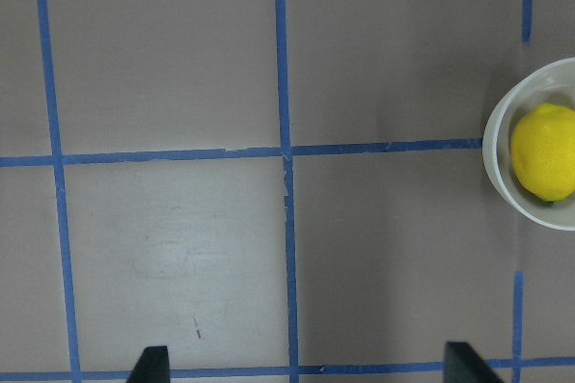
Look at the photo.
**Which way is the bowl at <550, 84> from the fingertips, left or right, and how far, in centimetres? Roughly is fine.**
right 26

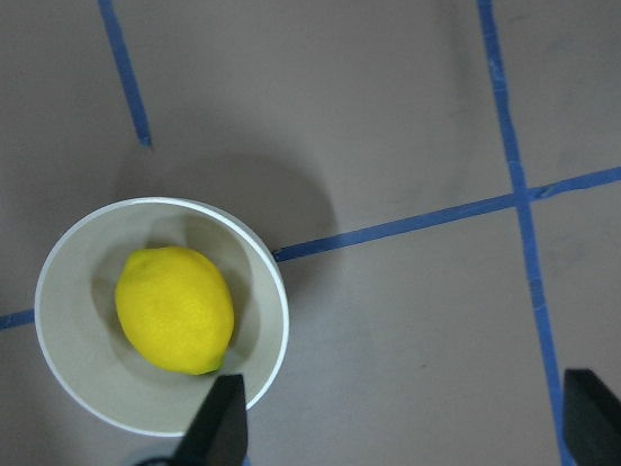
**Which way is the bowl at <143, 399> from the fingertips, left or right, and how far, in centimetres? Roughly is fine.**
left 16

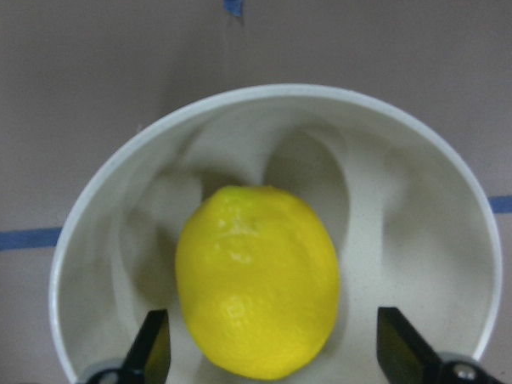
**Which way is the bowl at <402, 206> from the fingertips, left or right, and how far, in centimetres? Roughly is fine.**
right 6

